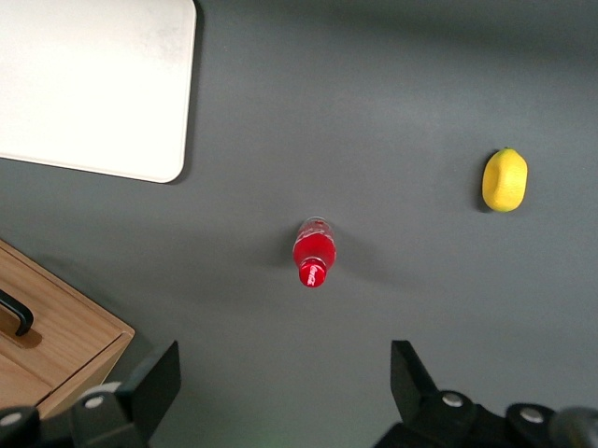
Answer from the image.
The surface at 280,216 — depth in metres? 0.546m
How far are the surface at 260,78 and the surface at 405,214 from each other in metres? 0.287m
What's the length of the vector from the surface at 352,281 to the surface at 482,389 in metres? 0.285m
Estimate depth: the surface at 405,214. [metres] 0.535m
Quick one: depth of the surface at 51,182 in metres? 0.554m
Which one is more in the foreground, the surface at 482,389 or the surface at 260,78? The surface at 260,78
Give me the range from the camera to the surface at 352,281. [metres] 0.560m
